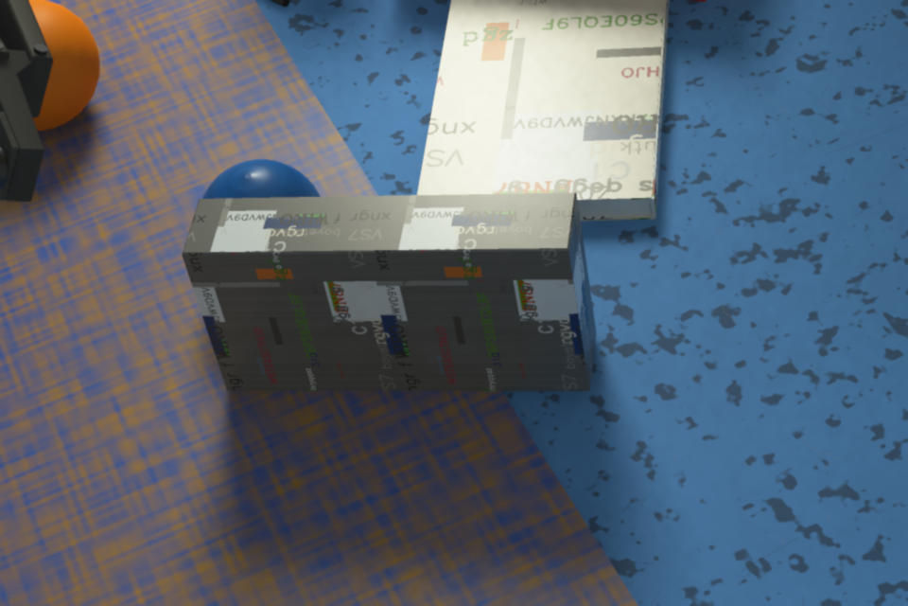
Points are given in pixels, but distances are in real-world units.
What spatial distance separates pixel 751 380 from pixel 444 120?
0.247 meters

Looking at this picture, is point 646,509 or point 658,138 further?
point 658,138

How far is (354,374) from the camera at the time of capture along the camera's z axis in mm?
1024

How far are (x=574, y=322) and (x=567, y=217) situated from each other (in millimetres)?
52

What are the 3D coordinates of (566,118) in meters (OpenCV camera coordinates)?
(0.061, -0.100, 1.132)

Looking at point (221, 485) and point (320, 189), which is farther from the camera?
point (320, 189)

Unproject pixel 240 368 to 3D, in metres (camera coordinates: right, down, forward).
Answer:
(-0.105, 0.032, 1.032)

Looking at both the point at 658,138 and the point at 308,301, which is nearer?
the point at 308,301

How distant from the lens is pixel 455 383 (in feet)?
3.341

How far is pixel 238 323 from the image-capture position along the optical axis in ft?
3.305

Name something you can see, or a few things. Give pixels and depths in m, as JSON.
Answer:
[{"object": "book", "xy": [551, 103], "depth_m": 1.143}]

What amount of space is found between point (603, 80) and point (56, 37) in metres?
0.307

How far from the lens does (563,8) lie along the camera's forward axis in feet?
3.935

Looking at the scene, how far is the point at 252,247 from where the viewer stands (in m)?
0.973

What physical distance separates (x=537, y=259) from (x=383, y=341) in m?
0.098

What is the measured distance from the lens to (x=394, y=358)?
1.011 meters

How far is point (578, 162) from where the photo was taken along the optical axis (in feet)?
3.629

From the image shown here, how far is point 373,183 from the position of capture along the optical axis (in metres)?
1.142
